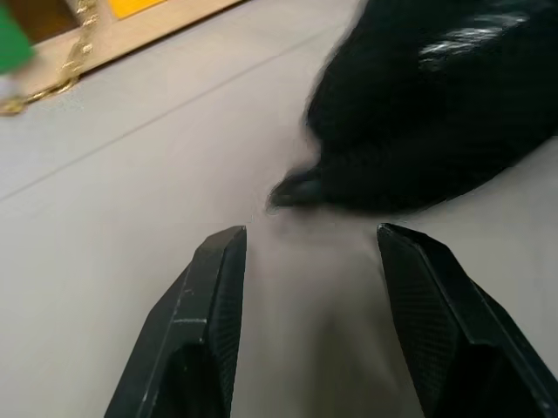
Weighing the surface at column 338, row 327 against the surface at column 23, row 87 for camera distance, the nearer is the surface at column 338, row 327.
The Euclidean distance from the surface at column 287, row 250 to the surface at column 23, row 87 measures 27.2 centimeters.
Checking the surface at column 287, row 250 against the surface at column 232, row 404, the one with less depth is the surface at column 232, row 404.
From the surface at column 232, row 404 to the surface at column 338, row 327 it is 3.3 centimeters.
